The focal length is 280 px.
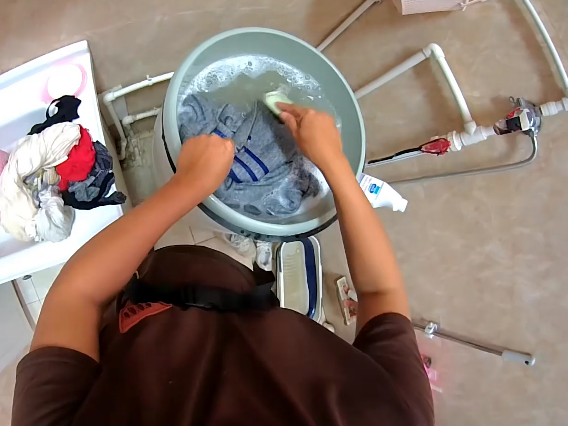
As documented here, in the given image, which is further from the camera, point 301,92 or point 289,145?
point 301,92

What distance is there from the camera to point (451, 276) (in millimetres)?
811

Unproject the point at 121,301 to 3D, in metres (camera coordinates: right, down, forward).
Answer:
(-0.238, 0.135, 0.359)

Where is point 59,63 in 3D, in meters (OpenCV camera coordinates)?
(-0.496, -0.359, 0.431)

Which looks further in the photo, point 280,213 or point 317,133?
point 280,213

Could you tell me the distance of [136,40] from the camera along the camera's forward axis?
1.832 feet

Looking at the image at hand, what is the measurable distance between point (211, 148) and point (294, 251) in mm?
1244

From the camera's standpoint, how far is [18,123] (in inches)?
17.06

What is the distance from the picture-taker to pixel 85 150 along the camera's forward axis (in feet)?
1.473

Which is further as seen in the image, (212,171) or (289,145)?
(289,145)

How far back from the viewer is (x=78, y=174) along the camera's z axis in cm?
46.2

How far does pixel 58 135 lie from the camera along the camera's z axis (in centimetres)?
40.6

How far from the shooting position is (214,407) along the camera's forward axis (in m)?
0.196

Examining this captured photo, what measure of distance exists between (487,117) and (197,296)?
0.764 m

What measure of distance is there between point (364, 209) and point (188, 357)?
30.4cm

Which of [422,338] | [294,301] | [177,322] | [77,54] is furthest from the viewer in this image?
[294,301]

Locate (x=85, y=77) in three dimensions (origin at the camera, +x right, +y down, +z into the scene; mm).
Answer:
(-436, -318, 474)

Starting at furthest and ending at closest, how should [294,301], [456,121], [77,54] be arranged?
[294,301], [456,121], [77,54]

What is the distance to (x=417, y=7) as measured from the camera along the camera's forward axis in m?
0.453

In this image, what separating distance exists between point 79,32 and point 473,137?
96.7 cm

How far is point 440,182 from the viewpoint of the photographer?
0.762m

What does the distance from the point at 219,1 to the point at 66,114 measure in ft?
1.480

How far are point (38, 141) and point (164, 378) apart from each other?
0.485 m
